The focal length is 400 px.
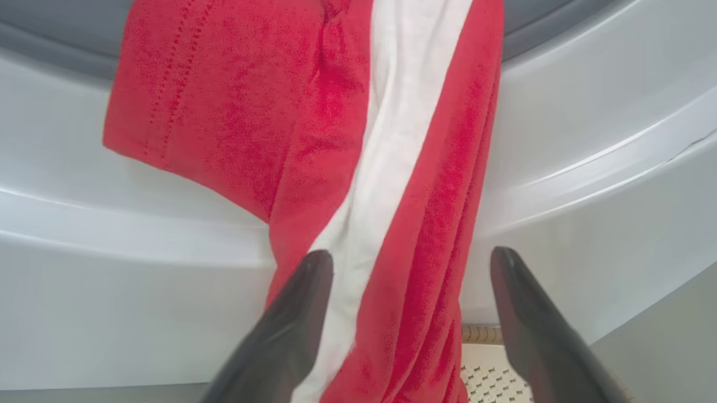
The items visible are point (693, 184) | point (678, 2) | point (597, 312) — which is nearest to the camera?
point (678, 2)

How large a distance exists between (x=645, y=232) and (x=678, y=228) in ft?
0.07

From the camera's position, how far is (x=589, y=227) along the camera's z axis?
0.20 meters

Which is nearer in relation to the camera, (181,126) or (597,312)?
(181,126)

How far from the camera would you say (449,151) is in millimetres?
132

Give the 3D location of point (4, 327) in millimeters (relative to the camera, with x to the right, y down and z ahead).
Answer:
(-210, 75, 251)

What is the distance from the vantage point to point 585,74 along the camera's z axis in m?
0.15

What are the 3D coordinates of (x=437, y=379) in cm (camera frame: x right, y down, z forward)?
(3.9, 8.8, 18.6)

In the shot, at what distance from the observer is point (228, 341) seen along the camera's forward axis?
284 millimetres

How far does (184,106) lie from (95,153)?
4.7 cm

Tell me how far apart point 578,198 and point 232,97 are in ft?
0.53

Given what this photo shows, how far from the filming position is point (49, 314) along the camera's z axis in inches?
9.55

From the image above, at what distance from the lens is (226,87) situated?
6.36 inches

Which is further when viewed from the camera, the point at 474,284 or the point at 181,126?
the point at 474,284

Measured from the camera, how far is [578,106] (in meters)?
0.16

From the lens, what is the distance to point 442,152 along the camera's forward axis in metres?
0.13

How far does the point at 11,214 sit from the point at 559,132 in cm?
24.7

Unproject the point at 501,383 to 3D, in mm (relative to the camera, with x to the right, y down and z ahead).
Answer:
(118, 152, 308)

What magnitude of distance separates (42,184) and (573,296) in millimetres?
304

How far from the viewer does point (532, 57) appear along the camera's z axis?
14.9 centimetres

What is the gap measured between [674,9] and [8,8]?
24.4cm

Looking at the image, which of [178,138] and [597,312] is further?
[597,312]

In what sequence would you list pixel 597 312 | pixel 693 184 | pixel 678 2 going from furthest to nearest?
1. pixel 597 312
2. pixel 693 184
3. pixel 678 2
